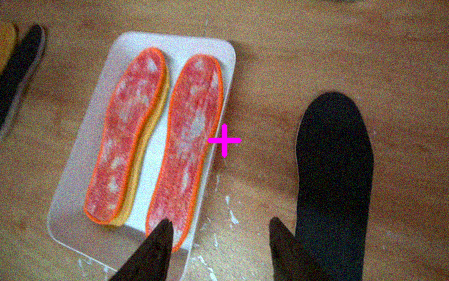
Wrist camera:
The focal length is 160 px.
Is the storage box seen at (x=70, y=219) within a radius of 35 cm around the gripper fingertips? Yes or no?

Yes.

